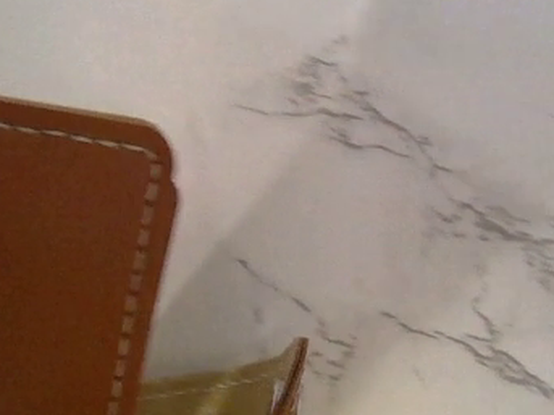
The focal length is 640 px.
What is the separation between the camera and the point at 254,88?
0.12 metres

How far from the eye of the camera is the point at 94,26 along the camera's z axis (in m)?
0.12

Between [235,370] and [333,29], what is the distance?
0.07 m

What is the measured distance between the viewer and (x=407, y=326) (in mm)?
111

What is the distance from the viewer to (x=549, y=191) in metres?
0.11

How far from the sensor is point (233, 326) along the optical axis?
0.12 meters

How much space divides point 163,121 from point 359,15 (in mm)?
41

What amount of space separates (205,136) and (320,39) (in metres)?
0.03

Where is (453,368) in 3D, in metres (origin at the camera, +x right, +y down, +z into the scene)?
(0.031, 0.028, 0.110)

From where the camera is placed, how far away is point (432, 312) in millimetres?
111

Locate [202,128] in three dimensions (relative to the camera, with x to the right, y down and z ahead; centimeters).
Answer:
(-1.4, -1.5, 12.0)

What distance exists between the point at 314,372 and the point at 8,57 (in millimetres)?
86

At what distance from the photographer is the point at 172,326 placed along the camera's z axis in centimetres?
11.8

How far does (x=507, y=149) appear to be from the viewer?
0.11 metres

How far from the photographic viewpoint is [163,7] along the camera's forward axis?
123 mm

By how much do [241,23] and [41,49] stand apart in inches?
1.59

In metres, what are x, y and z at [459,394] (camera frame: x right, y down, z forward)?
(0.032, 0.033, 0.109)

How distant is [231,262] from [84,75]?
0.153 ft
